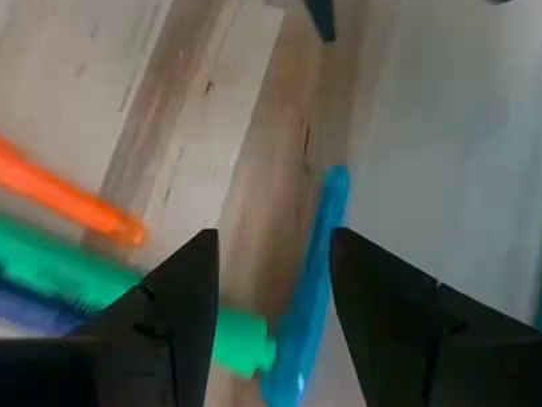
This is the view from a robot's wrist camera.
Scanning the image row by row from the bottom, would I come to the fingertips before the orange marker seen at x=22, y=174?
yes

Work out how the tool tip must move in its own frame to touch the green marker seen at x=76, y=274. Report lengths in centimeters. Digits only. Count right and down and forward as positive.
[-6.2, 2.4, 2.1]

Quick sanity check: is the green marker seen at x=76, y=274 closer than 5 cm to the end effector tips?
no

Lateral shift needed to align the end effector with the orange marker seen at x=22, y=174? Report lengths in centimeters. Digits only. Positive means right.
-8.5

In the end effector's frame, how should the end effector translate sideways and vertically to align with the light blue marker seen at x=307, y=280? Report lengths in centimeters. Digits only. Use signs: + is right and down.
[1.3, 3.3]

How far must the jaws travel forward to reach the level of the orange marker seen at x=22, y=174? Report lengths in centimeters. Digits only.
4.1

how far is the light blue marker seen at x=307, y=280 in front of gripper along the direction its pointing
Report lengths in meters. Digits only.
0.031

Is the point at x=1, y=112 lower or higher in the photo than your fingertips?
higher

